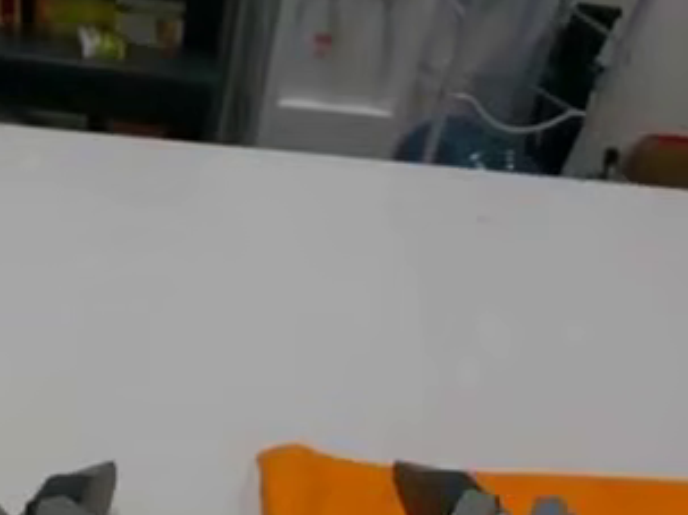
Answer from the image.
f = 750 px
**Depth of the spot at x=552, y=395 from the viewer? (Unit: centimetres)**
About 33.1 cm from the camera.

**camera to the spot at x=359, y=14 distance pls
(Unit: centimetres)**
Roughly 144.6 cm from the viewpoint.

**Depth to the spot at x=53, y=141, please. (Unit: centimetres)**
41.7 cm, roughly.

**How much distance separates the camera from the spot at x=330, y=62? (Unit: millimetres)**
Roughly 1485 mm from the viewpoint.

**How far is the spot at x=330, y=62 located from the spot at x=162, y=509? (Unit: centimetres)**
133.8 cm

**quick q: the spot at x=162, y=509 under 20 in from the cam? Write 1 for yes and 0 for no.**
1

